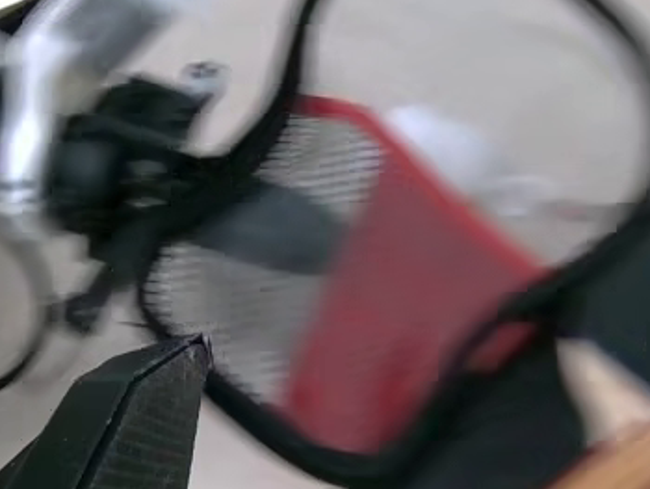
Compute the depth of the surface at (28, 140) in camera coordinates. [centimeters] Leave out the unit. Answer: 25.4
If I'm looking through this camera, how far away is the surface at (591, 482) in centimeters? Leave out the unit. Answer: 22.2
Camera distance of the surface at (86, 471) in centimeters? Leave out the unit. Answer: 6.7
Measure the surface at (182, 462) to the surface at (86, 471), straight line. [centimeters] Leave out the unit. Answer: 2.8
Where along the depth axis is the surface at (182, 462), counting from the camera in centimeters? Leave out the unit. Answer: 9.3
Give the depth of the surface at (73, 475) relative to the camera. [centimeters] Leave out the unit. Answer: 6.6
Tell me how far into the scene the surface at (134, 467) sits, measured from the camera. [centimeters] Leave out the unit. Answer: 7.6
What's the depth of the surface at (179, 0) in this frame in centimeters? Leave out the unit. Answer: 25.6
